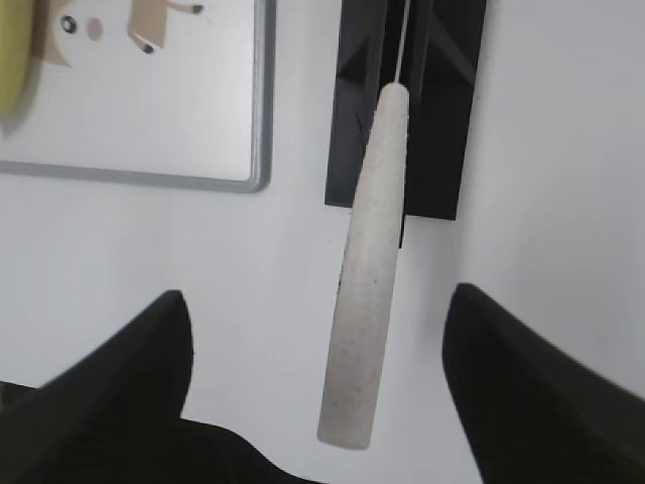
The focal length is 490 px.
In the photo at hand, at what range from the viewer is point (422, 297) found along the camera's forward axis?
307 millimetres

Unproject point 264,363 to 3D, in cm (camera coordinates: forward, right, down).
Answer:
(33.2, -4.0, 9.4)

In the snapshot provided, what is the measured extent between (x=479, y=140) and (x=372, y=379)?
0.556 feet

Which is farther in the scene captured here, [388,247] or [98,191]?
[98,191]

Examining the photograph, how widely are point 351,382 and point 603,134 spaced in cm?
20.6

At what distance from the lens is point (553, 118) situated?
0.907 feet

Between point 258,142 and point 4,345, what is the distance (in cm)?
24.7

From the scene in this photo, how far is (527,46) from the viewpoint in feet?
0.89

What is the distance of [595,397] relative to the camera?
0.242 feet

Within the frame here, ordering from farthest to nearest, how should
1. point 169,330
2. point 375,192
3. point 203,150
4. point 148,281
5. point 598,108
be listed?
point 148,281, point 203,150, point 598,108, point 375,192, point 169,330

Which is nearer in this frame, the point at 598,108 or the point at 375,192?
the point at 375,192

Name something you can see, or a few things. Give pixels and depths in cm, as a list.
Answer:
- handle (368, 283): 16.6 cm
- stand (443, 121): 28.2 cm

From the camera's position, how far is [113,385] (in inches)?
3.12

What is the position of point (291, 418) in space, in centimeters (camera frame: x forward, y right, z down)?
(33.6, -2.2, 13.2)

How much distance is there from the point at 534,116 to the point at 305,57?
0.14 meters

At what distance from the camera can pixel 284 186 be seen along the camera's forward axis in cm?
30.9

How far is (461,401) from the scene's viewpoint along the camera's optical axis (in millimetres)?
111

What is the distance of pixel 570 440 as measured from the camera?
0.218 feet
